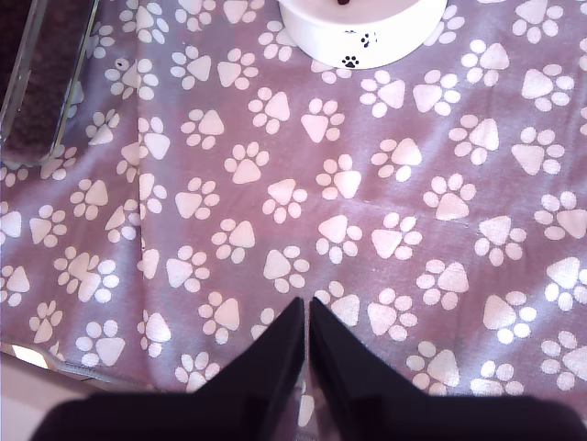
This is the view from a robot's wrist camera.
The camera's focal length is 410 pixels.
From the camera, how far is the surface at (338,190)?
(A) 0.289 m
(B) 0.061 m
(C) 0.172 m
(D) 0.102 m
A
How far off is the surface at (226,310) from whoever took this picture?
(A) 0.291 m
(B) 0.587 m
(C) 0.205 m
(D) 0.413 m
A
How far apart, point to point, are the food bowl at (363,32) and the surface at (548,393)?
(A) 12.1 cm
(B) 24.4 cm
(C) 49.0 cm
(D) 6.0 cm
B
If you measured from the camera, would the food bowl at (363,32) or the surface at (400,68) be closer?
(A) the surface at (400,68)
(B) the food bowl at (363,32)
B
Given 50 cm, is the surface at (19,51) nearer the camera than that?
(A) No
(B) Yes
B
